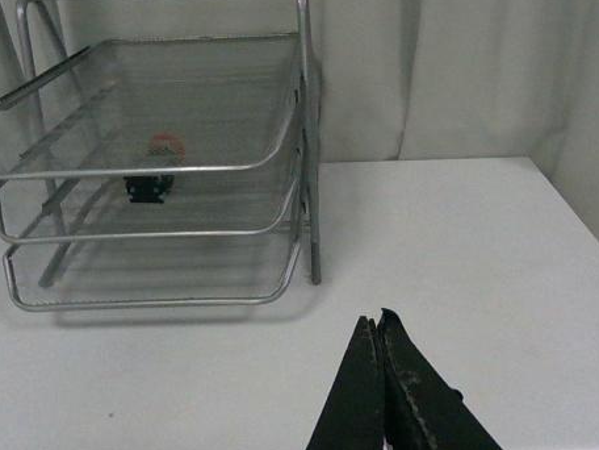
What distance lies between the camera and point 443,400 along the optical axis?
75 mm

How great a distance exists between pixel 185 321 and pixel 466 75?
472 millimetres

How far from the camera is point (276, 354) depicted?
454 mm

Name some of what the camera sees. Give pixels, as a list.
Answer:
- rack (154, 150)

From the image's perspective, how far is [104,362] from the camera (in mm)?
457

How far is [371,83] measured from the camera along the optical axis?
0.686 meters

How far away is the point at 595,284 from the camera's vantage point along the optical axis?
1.686 ft

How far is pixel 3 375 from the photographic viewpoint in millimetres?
450

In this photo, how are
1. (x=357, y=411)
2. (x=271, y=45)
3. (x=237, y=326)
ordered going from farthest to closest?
(x=271, y=45) > (x=237, y=326) > (x=357, y=411)

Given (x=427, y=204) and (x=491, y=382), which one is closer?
(x=491, y=382)

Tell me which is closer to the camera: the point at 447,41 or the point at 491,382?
the point at 491,382

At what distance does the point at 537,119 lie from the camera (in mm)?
718

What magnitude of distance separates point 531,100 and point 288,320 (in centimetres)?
46.8

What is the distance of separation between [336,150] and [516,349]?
0.393 m

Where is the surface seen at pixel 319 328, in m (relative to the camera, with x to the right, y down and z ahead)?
(0.019, 0.093, 0.479)

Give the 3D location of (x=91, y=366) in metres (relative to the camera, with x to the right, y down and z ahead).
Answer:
(-0.178, 0.121, 0.453)

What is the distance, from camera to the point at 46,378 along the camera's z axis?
445 mm

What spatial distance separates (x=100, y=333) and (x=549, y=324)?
0.410m
